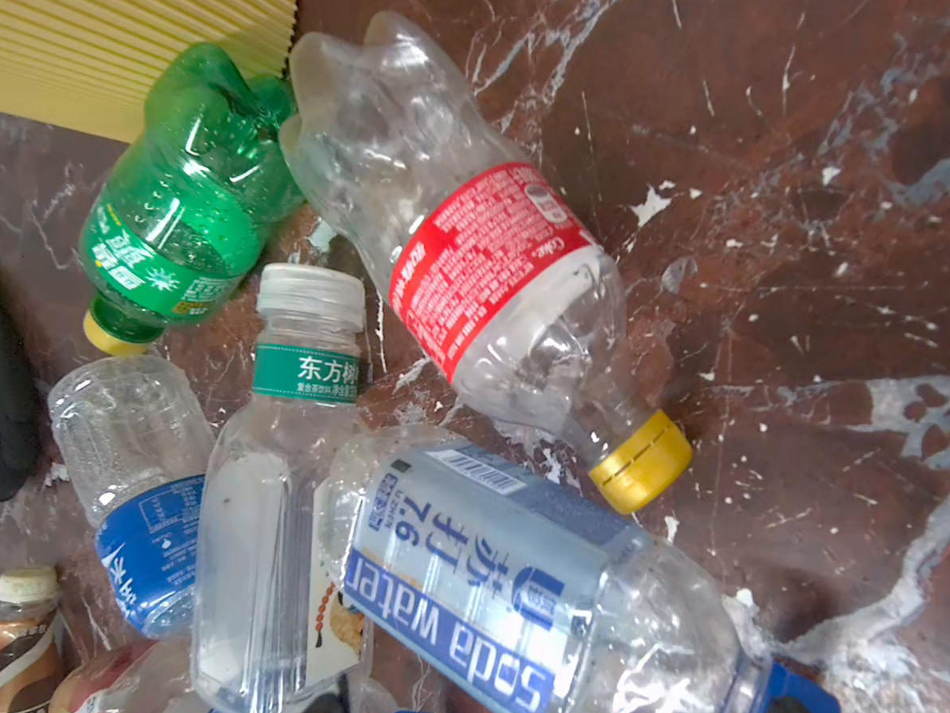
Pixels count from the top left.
Could you tell me the width of the soda bottle at x=491, y=268? I need it in centimetres. A rough figure will do.
6 cm

Work out how long the soda bottle at x=491, y=268 is. I need it in centimetres. A rough figure will do.
16 cm

The green bottle at x=191, y=204 is how far from the soda bottle at x=491, y=268? I need it in centimetres. A rough figure will do.
15 cm

